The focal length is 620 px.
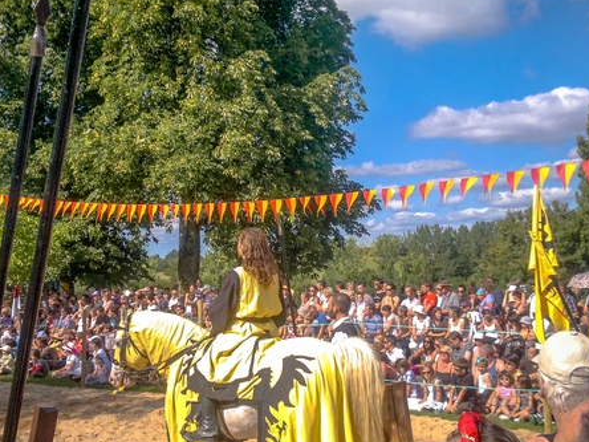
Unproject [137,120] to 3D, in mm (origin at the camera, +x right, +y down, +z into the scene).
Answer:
(-2395, -1534, 9327)

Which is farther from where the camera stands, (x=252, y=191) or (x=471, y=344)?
(x=252, y=191)

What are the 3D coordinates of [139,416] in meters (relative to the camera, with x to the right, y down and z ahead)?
(-1.81, 2.28, 7.09)

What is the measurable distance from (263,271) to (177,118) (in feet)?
18.9

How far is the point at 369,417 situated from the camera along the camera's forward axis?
3468 millimetres

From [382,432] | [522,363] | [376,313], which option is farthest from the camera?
[376,313]

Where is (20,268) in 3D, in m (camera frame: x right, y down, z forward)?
(-4.50, 0.78, 9.88)

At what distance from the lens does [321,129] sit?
10.7 m

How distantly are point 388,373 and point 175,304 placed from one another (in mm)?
3179

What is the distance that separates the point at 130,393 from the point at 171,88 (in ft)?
14.8

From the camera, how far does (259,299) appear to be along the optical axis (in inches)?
149

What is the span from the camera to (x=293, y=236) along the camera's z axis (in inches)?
455

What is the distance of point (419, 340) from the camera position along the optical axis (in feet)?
24.9

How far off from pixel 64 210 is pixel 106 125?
1965 millimetres

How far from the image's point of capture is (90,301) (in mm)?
10406

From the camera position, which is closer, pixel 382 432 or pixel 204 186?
pixel 382 432

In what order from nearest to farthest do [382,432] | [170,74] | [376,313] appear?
[382,432] < [376,313] < [170,74]

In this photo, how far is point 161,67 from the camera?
9.44m

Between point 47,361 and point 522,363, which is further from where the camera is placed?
point 47,361

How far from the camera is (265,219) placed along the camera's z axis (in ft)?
35.0

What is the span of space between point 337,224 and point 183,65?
15.0ft

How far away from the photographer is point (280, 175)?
32.5 ft

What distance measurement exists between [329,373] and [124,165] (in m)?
6.51
